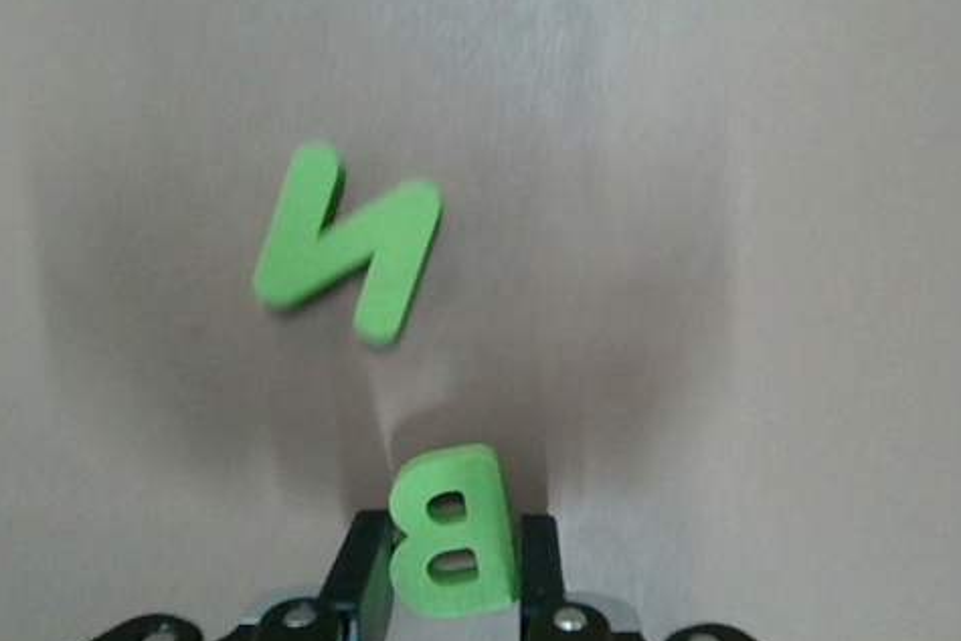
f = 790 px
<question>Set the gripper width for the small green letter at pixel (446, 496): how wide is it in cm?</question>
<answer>The small green letter at pixel (446, 496) is roughly 2.1 cm across.</answer>
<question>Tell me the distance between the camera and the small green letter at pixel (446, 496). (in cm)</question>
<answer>The small green letter at pixel (446, 496) appears at a camera distance of 15.9 cm.</answer>
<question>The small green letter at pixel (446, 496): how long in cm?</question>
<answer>The physical length of the small green letter at pixel (446, 496) comes to roughly 3.3 cm.</answer>
